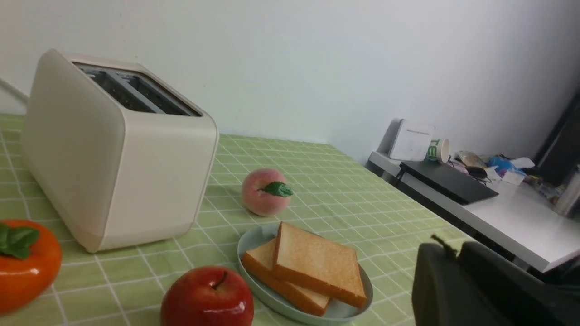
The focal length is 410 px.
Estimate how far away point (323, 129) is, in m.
1.186
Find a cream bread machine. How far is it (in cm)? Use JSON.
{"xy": [113, 159], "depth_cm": 38.1}
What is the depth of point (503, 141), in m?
2.230
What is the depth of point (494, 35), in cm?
154.8
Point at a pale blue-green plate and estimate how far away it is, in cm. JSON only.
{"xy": [251, 237], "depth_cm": 55.6}
